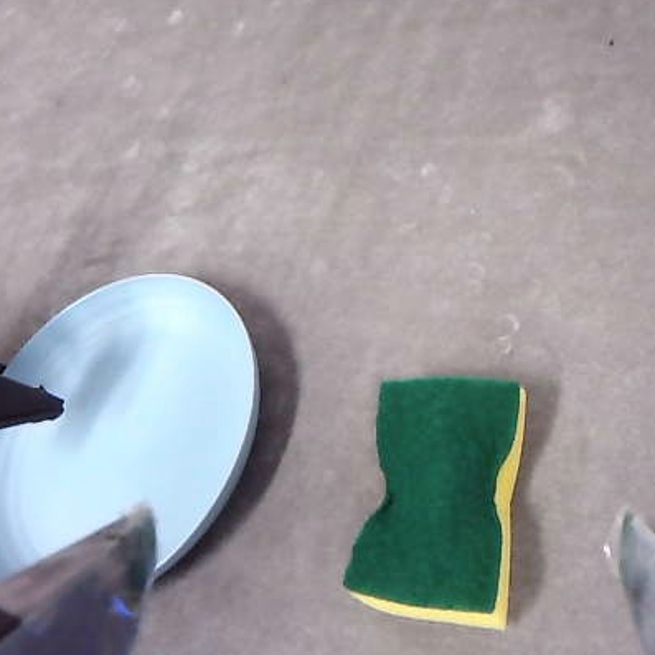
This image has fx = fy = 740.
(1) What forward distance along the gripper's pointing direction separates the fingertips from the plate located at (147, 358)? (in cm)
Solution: Along the tool axis, the plate located at (147, 358) sits beyond the tool tip by 31.6 cm.
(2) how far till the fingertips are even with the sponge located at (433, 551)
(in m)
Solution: The forward offset of the sponge located at (433, 551) from the gripper's fingertips along the approach axis is 0.142 m.
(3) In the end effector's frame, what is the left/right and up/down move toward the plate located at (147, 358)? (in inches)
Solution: The in-plane displacement from the gripper axis to the plate located at (147, 358) amounts to 5.8 in left and 3.0 in down.
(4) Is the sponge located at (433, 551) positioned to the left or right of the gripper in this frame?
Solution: The sponge located at (433, 551) is positioned to the gripper's right.
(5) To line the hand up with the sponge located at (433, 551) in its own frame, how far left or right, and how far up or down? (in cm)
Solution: In the gripper frame, pointing the fingers straight at the sponge located at (433, 551) calls for a shift of 1.8 cm right and 10.0 cm down.
